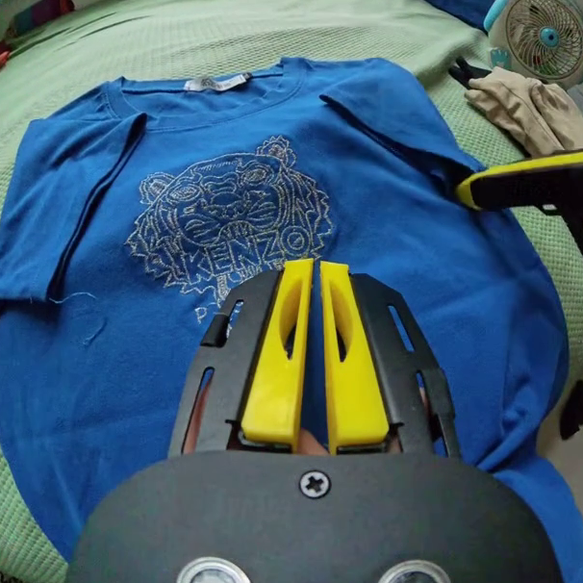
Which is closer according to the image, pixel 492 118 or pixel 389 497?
pixel 389 497

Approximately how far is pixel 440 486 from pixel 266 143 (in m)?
0.230

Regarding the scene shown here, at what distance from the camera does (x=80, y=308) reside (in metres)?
0.154

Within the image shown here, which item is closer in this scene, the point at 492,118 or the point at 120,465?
the point at 120,465

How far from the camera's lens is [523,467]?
0.442ft

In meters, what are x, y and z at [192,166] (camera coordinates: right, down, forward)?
(-0.078, -0.094, 0.189)

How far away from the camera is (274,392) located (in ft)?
0.245

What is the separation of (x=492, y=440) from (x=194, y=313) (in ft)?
0.737

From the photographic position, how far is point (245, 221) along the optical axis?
18.4cm

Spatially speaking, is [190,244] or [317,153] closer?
[190,244]

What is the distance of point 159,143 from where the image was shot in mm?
209

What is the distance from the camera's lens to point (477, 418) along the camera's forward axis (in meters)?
0.148

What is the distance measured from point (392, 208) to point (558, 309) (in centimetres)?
18.4

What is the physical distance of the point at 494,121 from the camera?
0.261 meters

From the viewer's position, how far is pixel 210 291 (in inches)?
6.65

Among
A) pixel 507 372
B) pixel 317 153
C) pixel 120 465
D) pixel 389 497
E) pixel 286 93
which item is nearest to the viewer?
pixel 389 497

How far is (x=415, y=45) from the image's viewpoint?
353 millimetres

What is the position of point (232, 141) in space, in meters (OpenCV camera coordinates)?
(-0.052, -0.124, 0.205)

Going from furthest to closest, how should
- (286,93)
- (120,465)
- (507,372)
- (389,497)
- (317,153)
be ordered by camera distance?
(286,93), (317,153), (507,372), (120,465), (389,497)

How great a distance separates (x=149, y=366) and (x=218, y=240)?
0.301 ft

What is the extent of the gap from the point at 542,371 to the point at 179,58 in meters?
0.542

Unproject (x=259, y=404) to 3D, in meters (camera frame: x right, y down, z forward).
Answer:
(-0.009, 0.031, 0.072)

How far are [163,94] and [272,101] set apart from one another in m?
0.125
